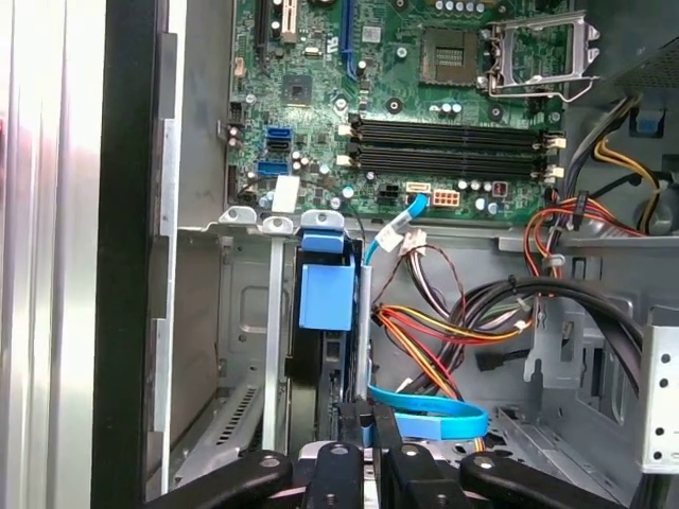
Order the disk at (320, 312) and point (381, 352) by distance to the camera: which is closest?
[A] point (381, 352)
[B] the disk at (320, 312)
Answer: B
What's the depth of point (441, 120) in this frame?
[A] 0.31 meters
[B] 0.08 meters
[C] 0.16 meters
Answer: A
How far off is point (208, 59) from whoever took this picture?
[A] 0.11 meters
[B] 0.26 meters
[C] 0.17 meters
Answer: B
is point (433, 403) closer than 0.17 meters to the camera
[A] Yes
[B] No
Answer: B
Does point (430, 354) appear deeper in the image than point (542, 59)?
[A] Yes
[B] No
Answer: B
Need depth of point (110, 322) from the camera.
[A] 0.32 meters
[B] 0.15 meters
[C] 0.07 meters
Answer: B
